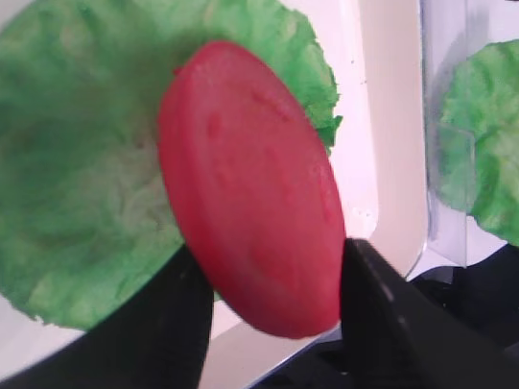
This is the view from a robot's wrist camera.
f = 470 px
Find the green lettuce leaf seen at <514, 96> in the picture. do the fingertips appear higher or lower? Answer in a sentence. The fingertips are lower in the picture.
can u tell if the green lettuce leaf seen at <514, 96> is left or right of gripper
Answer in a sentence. In this image, the green lettuce leaf seen at <514, 96> sits on the gripper's right.
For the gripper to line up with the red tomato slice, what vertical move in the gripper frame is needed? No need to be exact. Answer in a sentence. Relative to where the jaws point in the wrist view, the red tomato slice is 1 in up.
